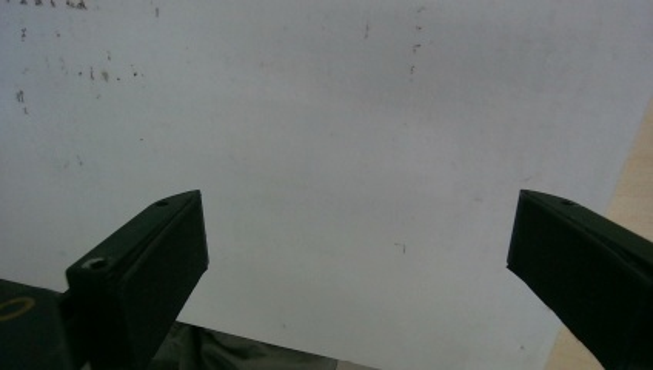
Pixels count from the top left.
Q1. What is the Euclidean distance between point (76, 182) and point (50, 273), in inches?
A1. 3.8 inches

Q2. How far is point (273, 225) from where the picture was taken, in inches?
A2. 8.8 inches

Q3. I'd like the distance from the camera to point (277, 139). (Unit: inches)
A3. 8.1 inches

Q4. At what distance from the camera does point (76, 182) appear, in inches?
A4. 9.8 inches

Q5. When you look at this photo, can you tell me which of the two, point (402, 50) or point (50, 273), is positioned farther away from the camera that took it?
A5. point (50, 273)

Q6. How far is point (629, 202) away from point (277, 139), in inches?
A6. 8.1 inches

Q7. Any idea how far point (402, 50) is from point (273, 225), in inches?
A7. 5.2 inches

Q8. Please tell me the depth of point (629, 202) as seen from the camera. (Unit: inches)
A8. 7.5 inches

